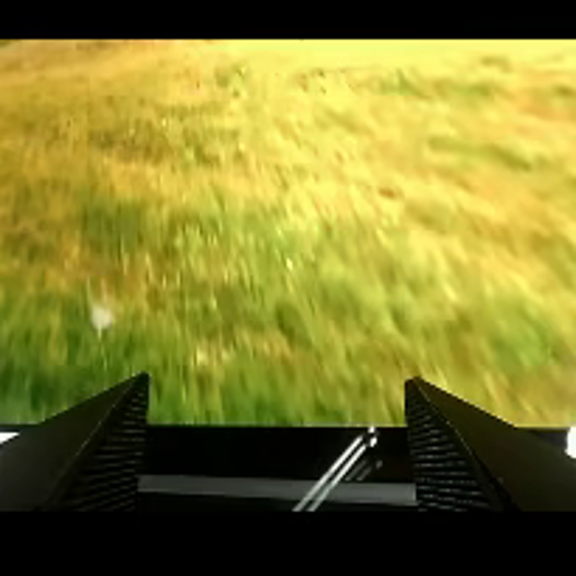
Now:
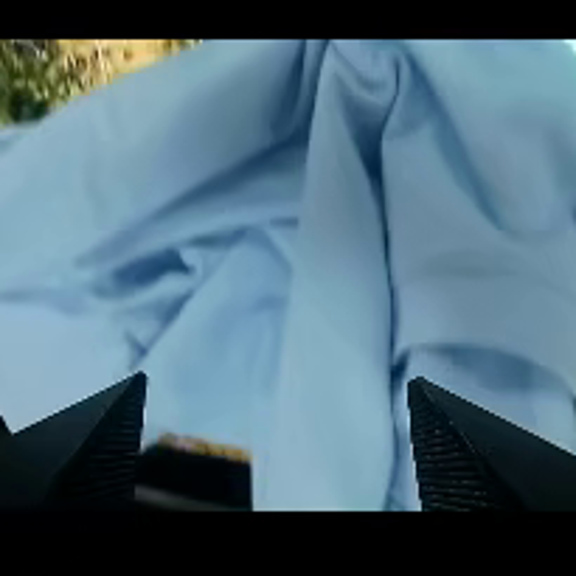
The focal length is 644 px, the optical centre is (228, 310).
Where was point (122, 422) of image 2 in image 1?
on the gripper
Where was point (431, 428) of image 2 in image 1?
on the gripper
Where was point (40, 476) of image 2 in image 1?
on the gripper
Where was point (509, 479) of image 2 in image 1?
on the gripper
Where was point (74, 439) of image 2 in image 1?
on the gripper
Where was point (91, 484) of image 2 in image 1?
on the gripper
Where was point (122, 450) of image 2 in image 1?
on the gripper
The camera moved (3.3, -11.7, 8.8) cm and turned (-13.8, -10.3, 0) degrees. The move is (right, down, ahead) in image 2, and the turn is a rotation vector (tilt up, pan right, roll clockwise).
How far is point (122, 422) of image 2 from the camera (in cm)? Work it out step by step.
Match in image 1: it moves with the camera, so can't triangulate
Depth by eye ≈ 16.4 cm
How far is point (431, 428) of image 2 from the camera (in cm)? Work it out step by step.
Match in image 1: it moves with the camera, so can't triangulate
Depth by eye ≈ 15.7 cm
